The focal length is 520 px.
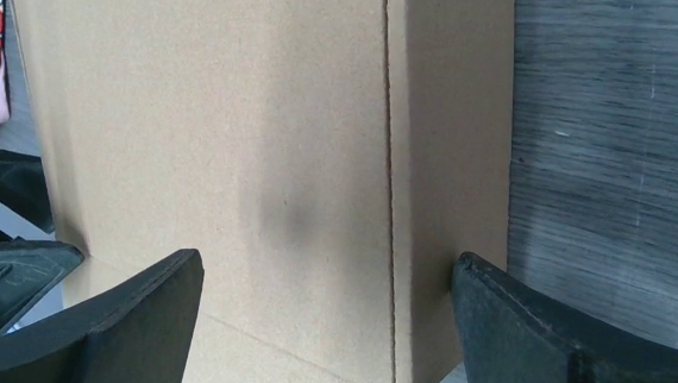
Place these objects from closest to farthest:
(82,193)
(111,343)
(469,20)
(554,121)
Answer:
(111,343) → (469,20) → (554,121) → (82,193)

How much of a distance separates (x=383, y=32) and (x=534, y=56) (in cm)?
6.2

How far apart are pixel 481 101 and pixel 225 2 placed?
81 mm

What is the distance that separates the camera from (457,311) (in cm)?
14.2

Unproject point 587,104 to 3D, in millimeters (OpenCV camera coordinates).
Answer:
(73, -26, 152)

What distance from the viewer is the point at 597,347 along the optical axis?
0.252ft

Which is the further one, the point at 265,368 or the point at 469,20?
the point at 265,368

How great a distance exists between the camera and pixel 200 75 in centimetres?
17.1

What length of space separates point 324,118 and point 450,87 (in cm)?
3.4

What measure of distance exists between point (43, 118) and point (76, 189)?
0.159ft

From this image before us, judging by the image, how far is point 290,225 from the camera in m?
0.156

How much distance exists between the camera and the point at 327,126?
138 millimetres

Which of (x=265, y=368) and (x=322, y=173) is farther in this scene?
(x=265, y=368)

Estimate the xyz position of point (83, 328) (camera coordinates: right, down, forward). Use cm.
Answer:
(-4.3, 2.3, 8.6)

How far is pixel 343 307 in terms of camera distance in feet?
0.487

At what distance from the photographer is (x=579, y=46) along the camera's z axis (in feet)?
0.490

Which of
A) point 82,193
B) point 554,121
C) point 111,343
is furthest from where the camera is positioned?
point 82,193

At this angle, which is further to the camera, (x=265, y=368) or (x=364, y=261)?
(x=265, y=368)

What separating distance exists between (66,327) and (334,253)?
0.075m

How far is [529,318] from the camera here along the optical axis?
9.3cm

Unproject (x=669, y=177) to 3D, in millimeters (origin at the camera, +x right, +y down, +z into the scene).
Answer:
(91, -4, 141)

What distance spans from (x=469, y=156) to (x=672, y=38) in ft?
0.197

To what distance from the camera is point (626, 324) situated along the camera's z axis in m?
0.157
